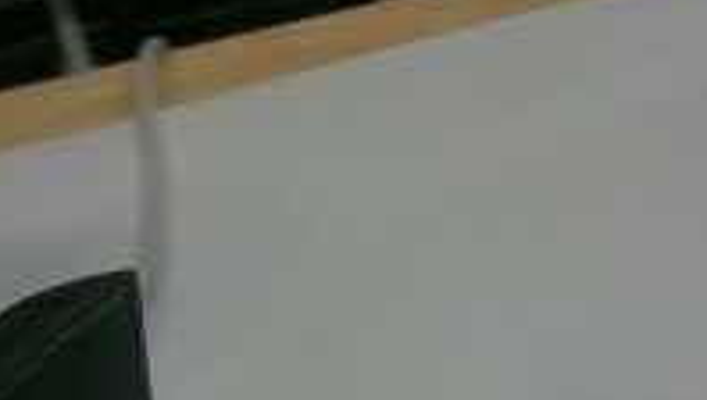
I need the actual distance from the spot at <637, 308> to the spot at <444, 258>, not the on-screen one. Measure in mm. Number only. 71
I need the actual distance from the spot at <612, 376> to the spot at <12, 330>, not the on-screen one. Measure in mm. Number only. 197
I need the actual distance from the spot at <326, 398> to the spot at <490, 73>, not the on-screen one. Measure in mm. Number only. 218
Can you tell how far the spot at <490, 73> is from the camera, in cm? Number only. 39.6
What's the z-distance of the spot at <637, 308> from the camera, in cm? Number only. 25.6
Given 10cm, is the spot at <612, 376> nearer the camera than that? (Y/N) N
